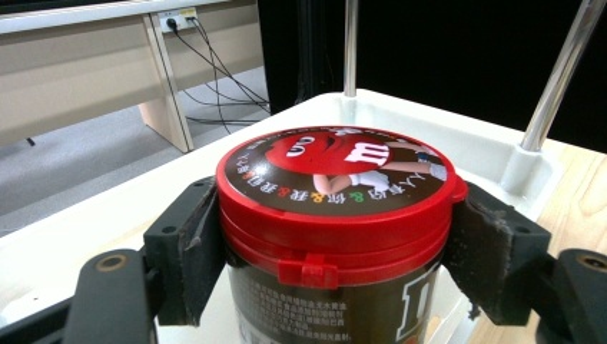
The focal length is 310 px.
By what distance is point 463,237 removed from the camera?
0.269 ft

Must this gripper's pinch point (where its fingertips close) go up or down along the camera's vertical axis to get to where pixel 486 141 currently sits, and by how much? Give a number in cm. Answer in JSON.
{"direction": "up", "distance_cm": 3.1}

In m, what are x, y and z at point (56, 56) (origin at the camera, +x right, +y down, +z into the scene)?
(-0.862, -0.403, 1.074)

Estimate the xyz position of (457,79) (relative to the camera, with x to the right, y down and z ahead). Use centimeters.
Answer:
(47.2, -28.5, 95.0)

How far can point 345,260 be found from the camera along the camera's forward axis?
0.214 feet

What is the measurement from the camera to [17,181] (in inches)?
55.81

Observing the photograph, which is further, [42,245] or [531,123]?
[531,123]

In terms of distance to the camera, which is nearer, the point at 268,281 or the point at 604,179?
the point at 268,281

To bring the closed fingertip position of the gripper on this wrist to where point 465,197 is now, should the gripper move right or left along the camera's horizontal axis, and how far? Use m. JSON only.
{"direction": "right", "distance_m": 0.033}

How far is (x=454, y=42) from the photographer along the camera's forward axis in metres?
0.91

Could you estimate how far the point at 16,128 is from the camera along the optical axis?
3.576ft

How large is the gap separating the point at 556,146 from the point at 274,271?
405 millimetres

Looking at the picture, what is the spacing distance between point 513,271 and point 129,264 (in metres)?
0.08

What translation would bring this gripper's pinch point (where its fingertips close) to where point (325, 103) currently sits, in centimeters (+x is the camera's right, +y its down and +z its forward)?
(1.2, -7.5, 19.6)

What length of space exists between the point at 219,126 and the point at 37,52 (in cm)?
76.5

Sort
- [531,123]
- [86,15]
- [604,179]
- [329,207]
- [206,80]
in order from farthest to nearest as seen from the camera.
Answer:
[206,80] → [86,15] → [604,179] → [531,123] → [329,207]

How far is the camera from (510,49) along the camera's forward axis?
81.6 centimetres

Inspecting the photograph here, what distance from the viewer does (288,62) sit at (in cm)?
130.6

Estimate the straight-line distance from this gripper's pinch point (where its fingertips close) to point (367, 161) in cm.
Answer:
3.0

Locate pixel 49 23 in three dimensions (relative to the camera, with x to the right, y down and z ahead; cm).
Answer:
(-82.3, -48.0, 99.8)

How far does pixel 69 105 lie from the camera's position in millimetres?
1153

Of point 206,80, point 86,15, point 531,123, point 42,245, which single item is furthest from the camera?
point 206,80

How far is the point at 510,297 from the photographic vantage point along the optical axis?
7.0 cm

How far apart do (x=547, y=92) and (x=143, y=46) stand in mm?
1373

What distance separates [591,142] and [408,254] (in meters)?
0.99

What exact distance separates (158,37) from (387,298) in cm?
142.1

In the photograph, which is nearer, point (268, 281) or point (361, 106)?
point (268, 281)
